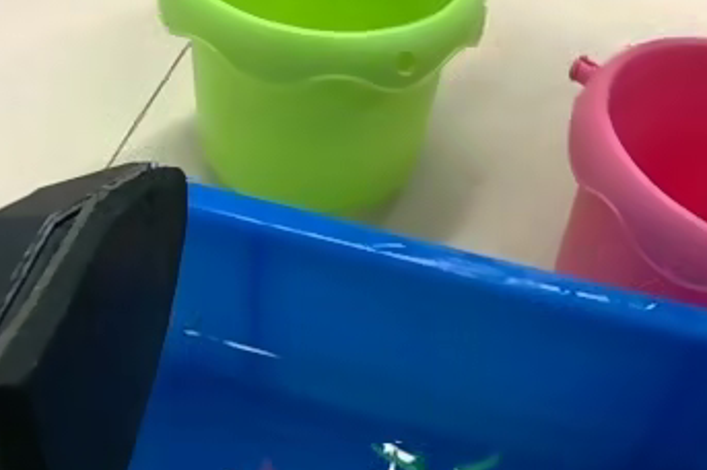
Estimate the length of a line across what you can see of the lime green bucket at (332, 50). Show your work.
Physical size ≈ 9.0 cm
Edges: (158, 7), (438, 77)
Size in pixels = sqrt((438 - 158)^2 + (77 - 7)^2) = 289 px
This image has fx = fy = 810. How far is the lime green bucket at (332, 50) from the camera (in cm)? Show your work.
Distance = focal length * physical size / size in pixels = 810 * 9.0 / 289 = 25.2 cm
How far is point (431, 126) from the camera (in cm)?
35.2
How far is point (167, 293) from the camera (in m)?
0.094
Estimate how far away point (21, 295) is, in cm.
6.3
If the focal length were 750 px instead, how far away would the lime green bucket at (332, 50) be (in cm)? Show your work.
Distance = focal length * physical size / size in pixels = 750 * 9.0 / 289 = 23.4 cm
